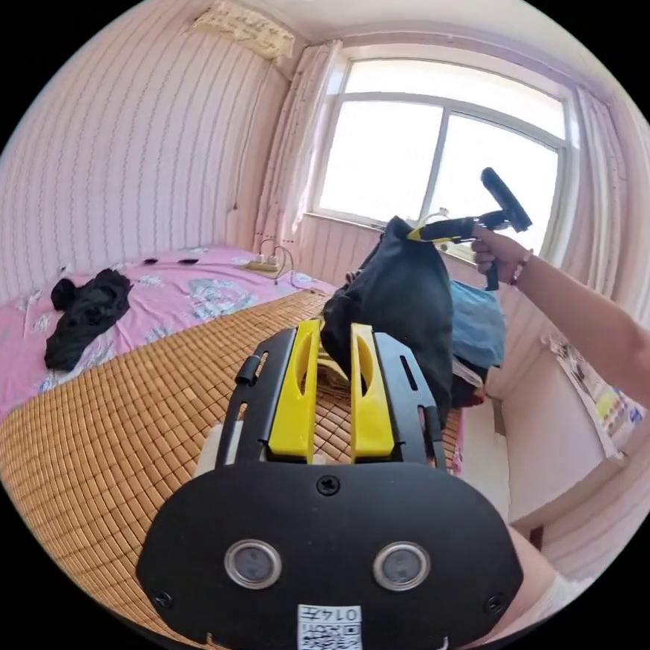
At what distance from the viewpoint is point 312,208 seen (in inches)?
70.64

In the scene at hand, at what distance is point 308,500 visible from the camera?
43mm

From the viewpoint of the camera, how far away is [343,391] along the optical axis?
0.507 m

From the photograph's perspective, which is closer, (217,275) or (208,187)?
(217,275)

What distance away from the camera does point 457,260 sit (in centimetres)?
114.0

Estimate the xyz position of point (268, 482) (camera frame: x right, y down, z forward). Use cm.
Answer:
(-1.6, 4.3, 4.6)

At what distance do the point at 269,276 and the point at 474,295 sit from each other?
102.1 centimetres

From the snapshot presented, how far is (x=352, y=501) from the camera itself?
42 mm

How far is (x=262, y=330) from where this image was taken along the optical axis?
27.48 inches

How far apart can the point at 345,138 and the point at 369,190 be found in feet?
1.890

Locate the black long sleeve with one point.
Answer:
[404,306]

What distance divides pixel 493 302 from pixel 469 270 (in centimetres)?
80.5

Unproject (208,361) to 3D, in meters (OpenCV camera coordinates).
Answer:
(-0.317, 0.100, 0.517)

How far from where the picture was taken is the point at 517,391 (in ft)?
3.653

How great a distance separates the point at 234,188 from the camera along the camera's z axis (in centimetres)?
148.5

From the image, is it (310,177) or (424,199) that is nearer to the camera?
(424,199)

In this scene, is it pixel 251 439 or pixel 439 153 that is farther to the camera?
pixel 439 153

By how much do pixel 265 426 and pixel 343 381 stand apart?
0.443 m
